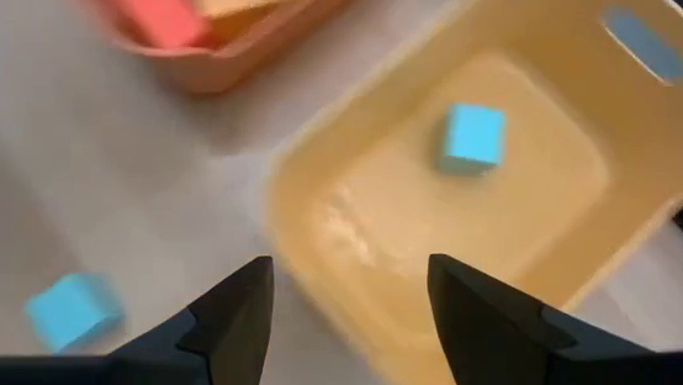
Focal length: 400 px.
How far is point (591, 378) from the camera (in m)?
0.05
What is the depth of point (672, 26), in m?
0.18
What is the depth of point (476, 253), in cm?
23.3
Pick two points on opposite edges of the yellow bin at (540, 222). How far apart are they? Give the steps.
Physical size ≈ 20.2 cm
Edge pixels: (334, 323), (671, 0)
Apparent size = √((671 − 334)² + (323 − 0)²) = 467 px
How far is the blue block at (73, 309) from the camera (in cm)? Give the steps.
Physical size ≈ 3.3 cm
Edge pixels: (58, 283), (90, 338)
Apparent size = √((90 − 58)² + (338 − 283)²) = 64 px
Distance = focal length × physical size / apparent size = 400 × 3.3 / 64 = 20.6 cm
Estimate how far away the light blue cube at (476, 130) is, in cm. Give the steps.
Physical size ≈ 3.8 cm
Edge pixels: (467, 174), (481, 106)
Apparent size = √((481 − 467)² + (174 − 106)²) = 69 px
Distance = focal length × physical size / apparent size = 400 × 3.8 / 69 = 22.0 cm
